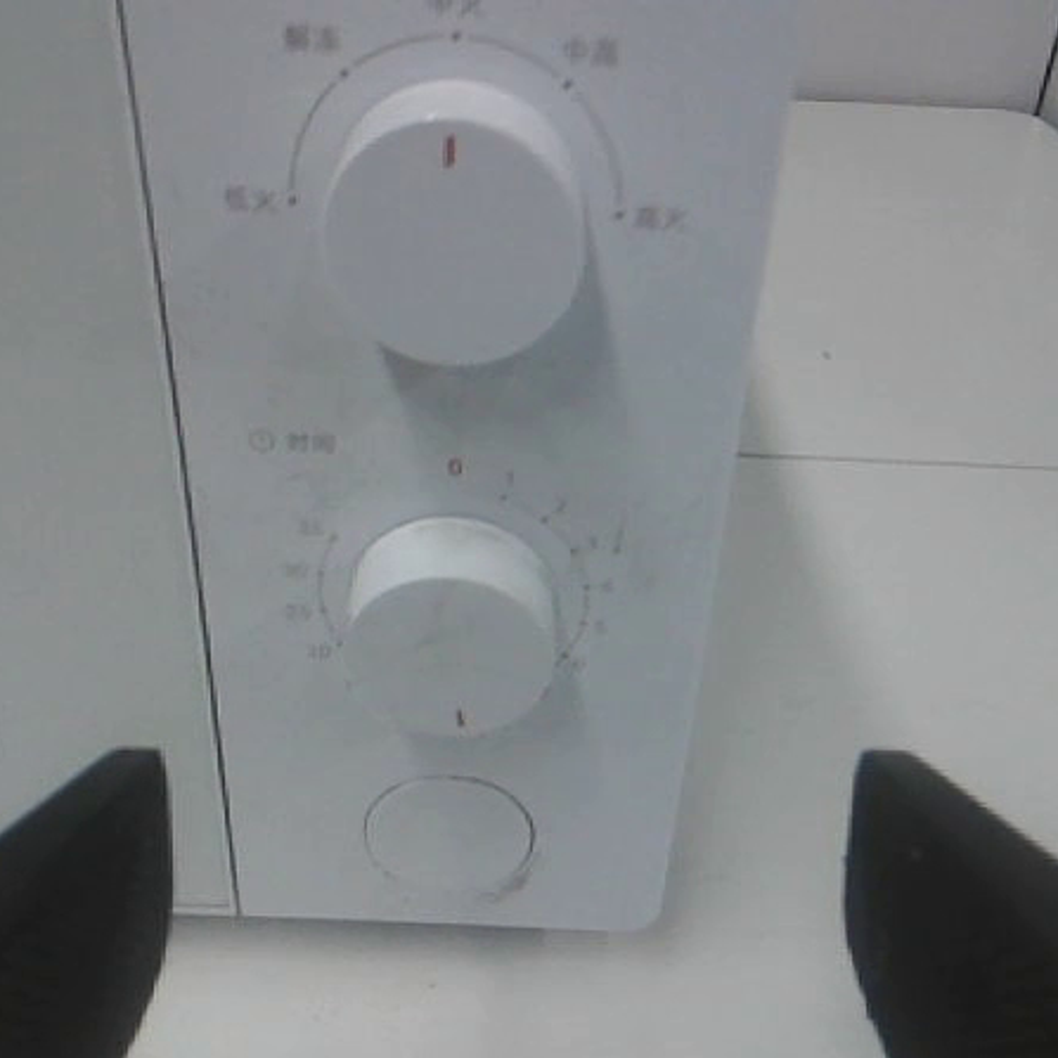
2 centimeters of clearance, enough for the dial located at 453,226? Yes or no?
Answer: No
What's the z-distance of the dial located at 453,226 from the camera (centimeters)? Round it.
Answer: That's 16 centimeters.
